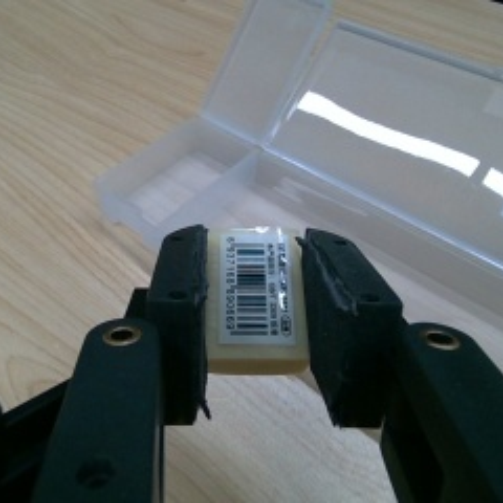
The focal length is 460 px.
| the white barcode label grip opening | 0.015 metres |
| the small cream eraser z-depth | 0.095 metres |
| sensor-to-white barcode label distance | 0.099 metres |
